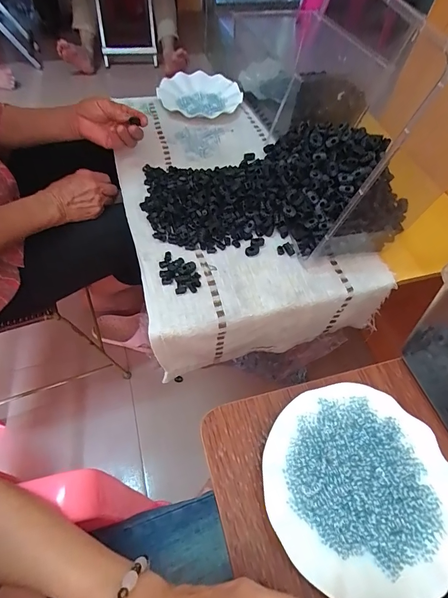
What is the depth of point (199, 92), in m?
0.77
